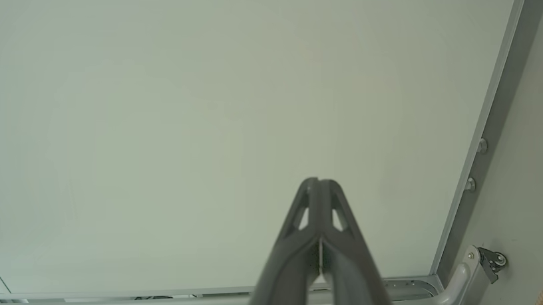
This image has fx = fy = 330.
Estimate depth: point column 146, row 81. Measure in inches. 24.7
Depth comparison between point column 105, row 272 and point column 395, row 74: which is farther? point column 105, row 272
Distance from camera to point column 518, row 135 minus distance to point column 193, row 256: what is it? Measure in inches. -8.1
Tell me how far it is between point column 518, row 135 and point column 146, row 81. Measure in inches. 29.6
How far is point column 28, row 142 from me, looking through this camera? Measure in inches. 26.7
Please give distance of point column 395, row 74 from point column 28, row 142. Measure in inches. 28.5
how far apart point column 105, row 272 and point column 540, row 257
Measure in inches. 38.9
